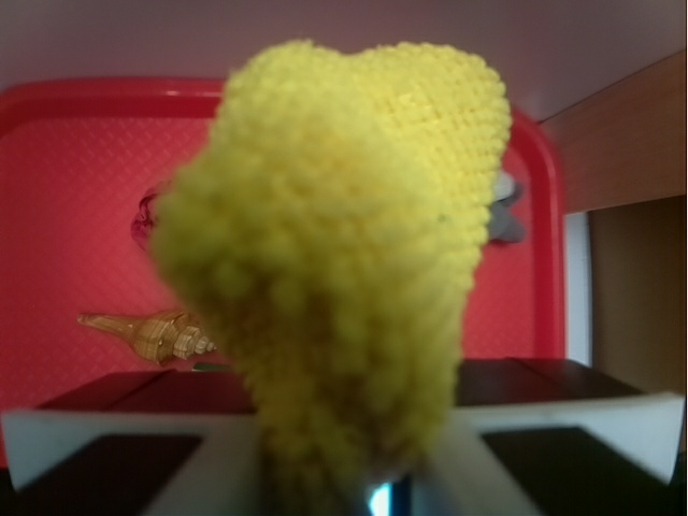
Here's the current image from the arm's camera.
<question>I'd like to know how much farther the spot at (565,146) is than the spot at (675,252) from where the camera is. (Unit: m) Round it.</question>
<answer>It's 0.04 m deeper.</answer>
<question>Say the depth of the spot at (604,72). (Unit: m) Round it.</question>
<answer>About 0.20 m.</answer>
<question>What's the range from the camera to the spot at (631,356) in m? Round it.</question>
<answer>Roughly 0.25 m.</answer>
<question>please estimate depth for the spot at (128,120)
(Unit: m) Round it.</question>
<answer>That's 0.22 m.</answer>
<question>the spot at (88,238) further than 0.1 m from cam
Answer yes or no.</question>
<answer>Yes.</answer>
